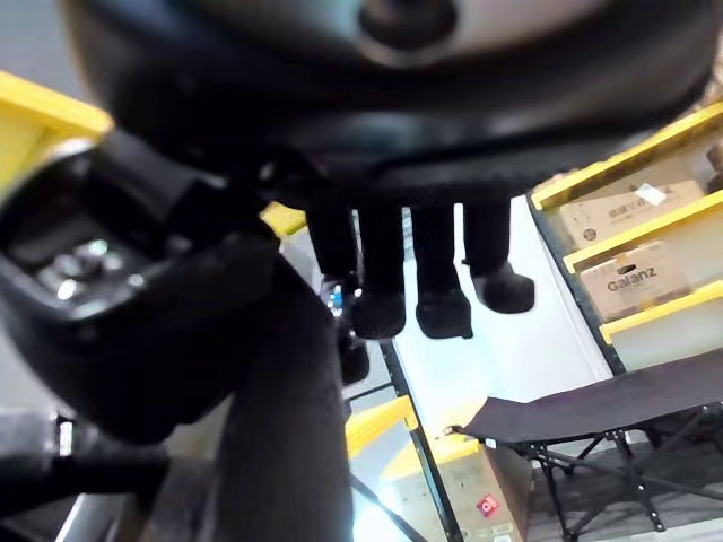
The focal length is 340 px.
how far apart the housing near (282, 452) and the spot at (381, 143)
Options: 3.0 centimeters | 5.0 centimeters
5.0 centimeters
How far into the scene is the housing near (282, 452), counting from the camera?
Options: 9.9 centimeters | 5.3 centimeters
5.3 centimeters
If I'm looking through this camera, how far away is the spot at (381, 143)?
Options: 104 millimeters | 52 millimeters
52 millimeters
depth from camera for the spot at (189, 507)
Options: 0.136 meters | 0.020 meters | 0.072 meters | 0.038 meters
0.072 meters
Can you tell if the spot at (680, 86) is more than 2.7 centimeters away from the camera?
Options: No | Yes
Yes
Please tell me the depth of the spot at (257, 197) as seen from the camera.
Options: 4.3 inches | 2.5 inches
2.5 inches
